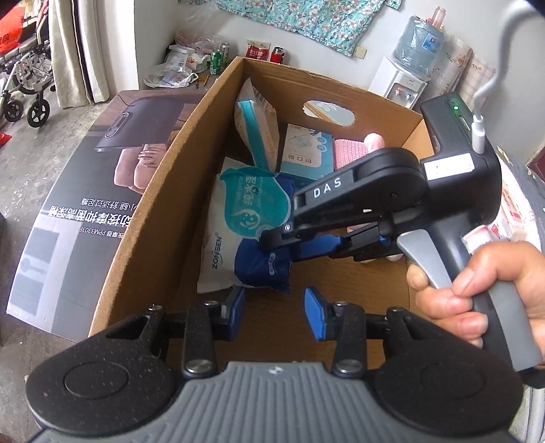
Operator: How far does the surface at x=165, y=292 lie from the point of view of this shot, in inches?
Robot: From the lens, the surface at x=165, y=292 is about 7.4 in away.
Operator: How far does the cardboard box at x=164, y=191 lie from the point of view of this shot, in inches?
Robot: From the lens, the cardboard box at x=164, y=191 is about 6.2 in away.
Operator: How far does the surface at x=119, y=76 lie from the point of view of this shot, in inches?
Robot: From the lens, the surface at x=119, y=76 is about 40.1 in away.
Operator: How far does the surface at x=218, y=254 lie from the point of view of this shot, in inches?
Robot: From the lens, the surface at x=218, y=254 is about 8.4 in away.
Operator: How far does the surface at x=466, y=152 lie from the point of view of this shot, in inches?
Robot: From the lens, the surface at x=466, y=152 is about 4.1 in away.
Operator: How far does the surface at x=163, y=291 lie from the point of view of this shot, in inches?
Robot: From the lens, the surface at x=163, y=291 is about 7.2 in away.
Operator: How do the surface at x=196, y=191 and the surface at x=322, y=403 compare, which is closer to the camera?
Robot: Of the surface at x=196, y=191 and the surface at x=322, y=403, nearest the camera position is the surface at x=322, y=403.
